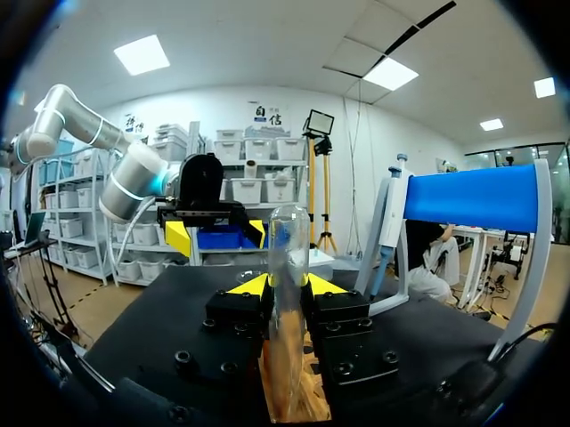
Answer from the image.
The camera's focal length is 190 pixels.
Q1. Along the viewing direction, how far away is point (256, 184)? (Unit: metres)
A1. 1.69 meters

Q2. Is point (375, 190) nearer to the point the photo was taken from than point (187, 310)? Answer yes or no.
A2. No

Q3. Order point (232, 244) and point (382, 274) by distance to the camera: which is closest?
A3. Point (382, 274)

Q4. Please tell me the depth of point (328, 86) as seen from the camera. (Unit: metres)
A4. 2.29 meters

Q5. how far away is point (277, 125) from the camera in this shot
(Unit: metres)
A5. 2.33 meters

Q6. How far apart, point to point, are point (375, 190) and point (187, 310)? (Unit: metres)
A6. 2.86 meters

